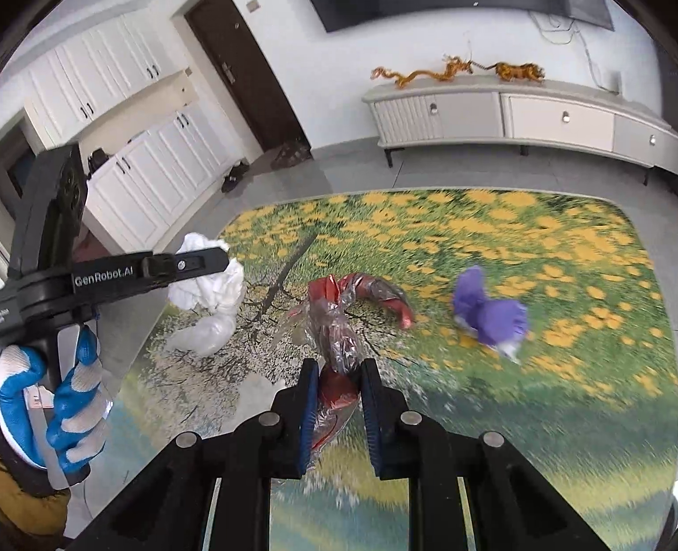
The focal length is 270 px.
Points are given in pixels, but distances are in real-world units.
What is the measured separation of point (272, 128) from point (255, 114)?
0.821 ft

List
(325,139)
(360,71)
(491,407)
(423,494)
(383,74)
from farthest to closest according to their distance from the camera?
(325,139), (360,71), (383,74), (491,407), (423,494)

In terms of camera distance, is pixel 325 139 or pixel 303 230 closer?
pixel 303 230

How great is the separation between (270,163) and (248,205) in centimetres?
71.0

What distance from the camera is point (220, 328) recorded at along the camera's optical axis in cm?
23.4

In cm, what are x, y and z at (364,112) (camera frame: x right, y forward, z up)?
(14.8, 140.4, 97.2)

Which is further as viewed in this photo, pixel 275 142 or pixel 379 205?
pixel 275 142

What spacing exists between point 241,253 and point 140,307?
1686mm

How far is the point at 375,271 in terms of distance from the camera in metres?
0.243

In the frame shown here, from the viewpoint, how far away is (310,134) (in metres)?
1.681

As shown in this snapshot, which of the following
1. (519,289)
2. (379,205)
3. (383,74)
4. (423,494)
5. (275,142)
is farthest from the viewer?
(275,142)

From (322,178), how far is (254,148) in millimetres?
1447

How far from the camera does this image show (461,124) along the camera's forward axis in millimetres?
1011

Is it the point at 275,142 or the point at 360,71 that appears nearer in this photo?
the point at 360,71

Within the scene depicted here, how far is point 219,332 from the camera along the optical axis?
9.17 inches

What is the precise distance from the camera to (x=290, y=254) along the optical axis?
31.1cm

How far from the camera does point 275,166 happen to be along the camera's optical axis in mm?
1982

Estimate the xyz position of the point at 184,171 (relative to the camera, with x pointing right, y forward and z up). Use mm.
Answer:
(-1349, 1999, 947)

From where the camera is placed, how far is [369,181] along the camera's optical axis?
4.343ft

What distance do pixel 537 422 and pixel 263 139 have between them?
115.94 inches

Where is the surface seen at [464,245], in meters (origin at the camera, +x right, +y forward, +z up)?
(0.111, 0.225, 0.029)

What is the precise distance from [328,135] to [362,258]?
1656 mm

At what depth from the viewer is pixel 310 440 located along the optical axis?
0.244 ft
